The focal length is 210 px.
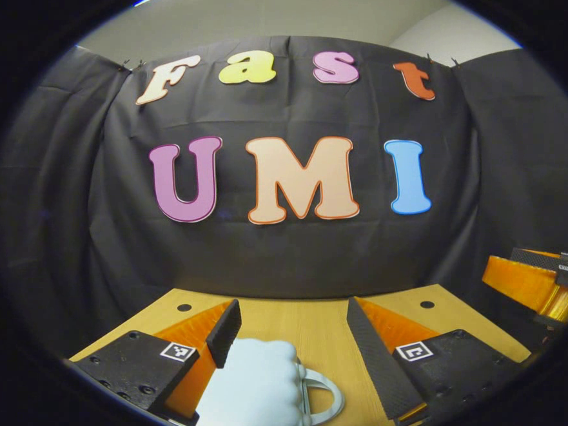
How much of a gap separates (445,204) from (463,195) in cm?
12.1

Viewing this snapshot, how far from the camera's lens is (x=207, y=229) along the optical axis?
64.0 centimetres

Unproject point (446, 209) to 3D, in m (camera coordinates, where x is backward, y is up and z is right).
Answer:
(-0.594, 0.016, 0.601)

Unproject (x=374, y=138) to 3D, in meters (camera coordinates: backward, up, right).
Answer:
(-0.590, 0.281, 0.295)

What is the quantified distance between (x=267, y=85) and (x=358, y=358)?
37.01 inches

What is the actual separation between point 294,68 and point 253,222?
642 millimetres

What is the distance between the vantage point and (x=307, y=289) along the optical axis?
650mm

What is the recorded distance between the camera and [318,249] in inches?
24.75

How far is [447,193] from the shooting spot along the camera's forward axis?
0.588 m

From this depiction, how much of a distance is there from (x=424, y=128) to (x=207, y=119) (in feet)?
2.545

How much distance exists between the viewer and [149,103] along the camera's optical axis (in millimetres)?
593

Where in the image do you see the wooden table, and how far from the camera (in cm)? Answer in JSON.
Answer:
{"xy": [322, 330], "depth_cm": 46.9}

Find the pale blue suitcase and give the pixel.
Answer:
(256, 394)

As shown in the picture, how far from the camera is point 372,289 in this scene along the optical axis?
637 millimetres

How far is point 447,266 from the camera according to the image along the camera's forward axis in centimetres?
59.2

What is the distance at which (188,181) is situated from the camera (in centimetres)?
62.1
